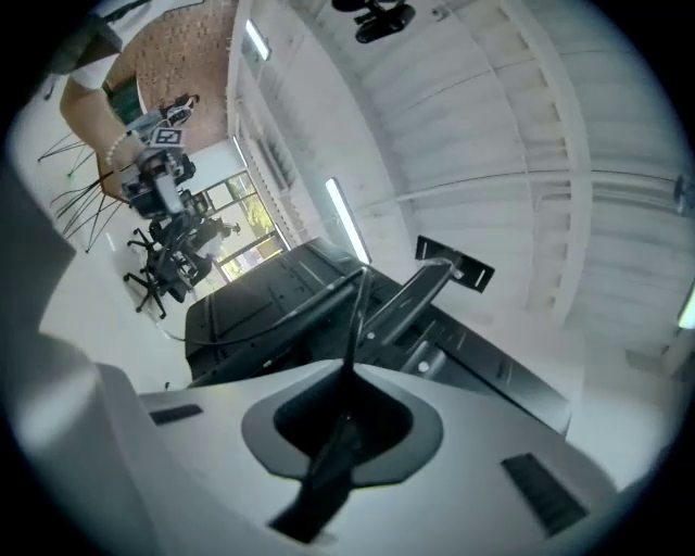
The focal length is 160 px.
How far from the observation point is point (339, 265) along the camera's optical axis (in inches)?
25.05

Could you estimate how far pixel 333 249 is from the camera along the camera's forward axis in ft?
2.413

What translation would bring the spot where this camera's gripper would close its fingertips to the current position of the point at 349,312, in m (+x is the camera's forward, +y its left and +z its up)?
(0.259, -0.011, -0.028)

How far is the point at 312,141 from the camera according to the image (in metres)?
2.150

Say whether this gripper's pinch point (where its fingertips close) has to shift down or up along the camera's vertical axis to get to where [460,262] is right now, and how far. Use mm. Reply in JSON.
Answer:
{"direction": "up", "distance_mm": 93}

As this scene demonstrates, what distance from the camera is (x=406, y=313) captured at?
325 mm

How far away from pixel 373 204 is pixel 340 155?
32.90 inches

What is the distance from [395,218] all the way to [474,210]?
36.53 inches

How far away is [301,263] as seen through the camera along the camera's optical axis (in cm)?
68.5

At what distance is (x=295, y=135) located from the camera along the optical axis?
2.293 m

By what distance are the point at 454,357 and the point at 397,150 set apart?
1.854m

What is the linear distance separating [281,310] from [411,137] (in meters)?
1.783

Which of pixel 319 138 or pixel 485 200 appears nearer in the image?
pixel 485 200

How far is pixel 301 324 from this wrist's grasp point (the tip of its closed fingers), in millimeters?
244

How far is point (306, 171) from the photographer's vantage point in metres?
2.621

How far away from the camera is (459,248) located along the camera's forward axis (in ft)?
5.102

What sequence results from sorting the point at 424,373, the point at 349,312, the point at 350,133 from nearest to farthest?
the point at 424,373, the point at 349,312, the point at 350,133

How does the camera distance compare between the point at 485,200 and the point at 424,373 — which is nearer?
the point at 424,373

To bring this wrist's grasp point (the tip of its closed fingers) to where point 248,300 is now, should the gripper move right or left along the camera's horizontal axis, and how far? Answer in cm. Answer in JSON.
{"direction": "left", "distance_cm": 36.3}

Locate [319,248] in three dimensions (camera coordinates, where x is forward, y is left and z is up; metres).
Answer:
(0.760, 0.130, 0.134)

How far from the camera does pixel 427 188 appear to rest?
1.450 m

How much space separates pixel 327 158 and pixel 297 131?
35.05 inches

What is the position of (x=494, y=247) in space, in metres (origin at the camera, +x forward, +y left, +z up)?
(1.241, -1.403, 0.281)

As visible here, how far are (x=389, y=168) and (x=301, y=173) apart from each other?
1819 millimetres

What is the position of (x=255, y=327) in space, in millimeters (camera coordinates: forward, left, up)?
(462, 286, -159)

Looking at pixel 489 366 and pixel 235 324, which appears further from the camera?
pixel 235 324

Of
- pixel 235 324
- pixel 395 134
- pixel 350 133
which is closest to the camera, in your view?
pixel 235 324
